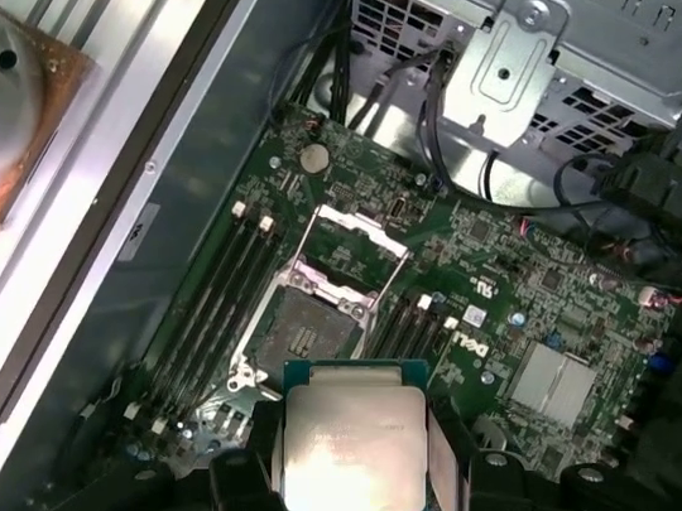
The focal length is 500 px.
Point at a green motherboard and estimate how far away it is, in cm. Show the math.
Location: (536, 338)
Opposite edges: (203, 247), (603, 447)
Apparent size = √((603 − 203)² + (447 − 247)²) = 447 px
Actual size ≈ 29.8 cm
Depth = focal length × actual size / apparent size = 500 × 29.8 / 447 = 33.3 cm
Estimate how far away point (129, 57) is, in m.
0.38
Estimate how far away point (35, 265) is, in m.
0.36
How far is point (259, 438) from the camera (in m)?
0.13
